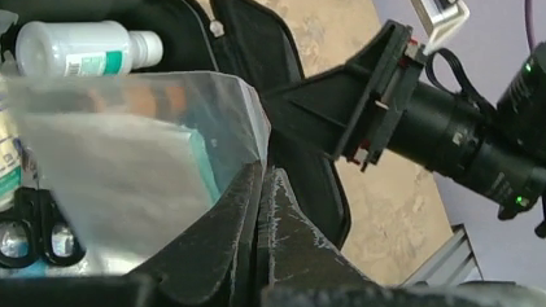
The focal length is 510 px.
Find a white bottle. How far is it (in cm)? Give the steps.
Position in the image: (82, 48)
Opposite edges: (16, 50), (162, 47)
Span in pixels = √((162 - 16)² + (50 - 47)²) = 146 px
Physical span ≈ 10.5 cm
Distance = focal length × physical span / span in pixels = 510 × 10.5 / 146 = 36.7 cm
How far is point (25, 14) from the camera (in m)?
0.31
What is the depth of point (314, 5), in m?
0.70
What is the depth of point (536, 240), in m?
0.77
